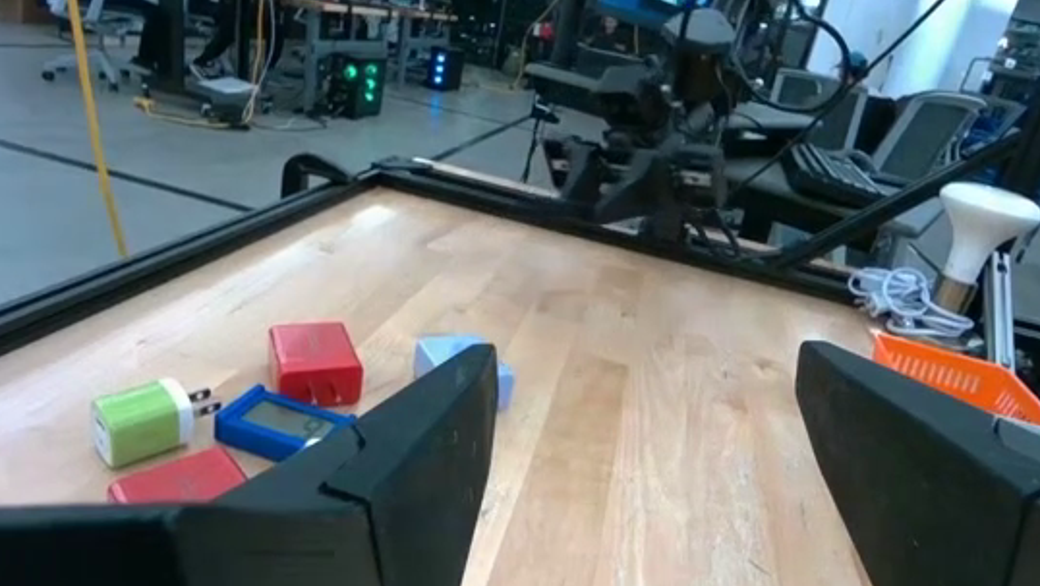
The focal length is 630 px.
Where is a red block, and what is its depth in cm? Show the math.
Pixel: (314, 360)
Opposite edges: (269, 364), (360, 364)
Span in pixels = 360 - 269 = 91 px
Physical span ≈ 5.1 cm
Depth = focal length × physical span / span in pixels = 630 × 5.1 / 91 = 35.3 cm
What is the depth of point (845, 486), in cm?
9.0
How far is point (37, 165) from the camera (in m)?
2.73
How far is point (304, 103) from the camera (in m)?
4.33
